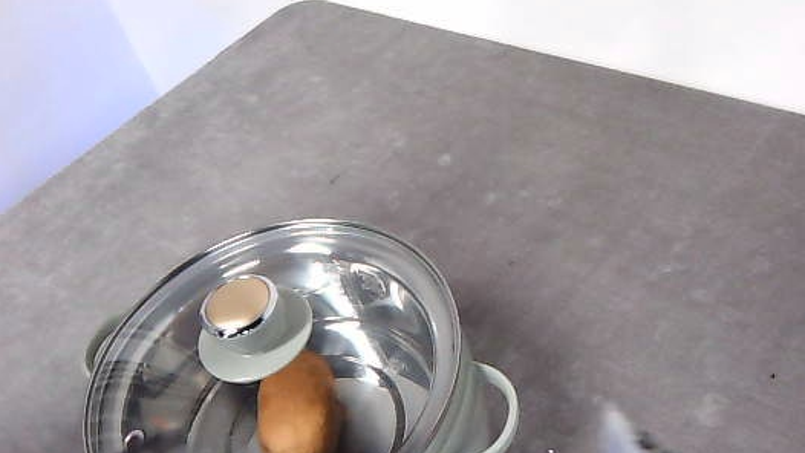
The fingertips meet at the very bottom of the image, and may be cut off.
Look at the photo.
> If the gripper were to line up with the lid at (338, 290), would it shift left or right?
left
> The potato at (302, 415) is how far from the camera in meters?
0.432 meters
> What forward distance along the approach axis separates the fingertips from the lid at (338, 290) in meters?
0.358 meters
> left or right of the jaws: the potato at (302, 415)
left
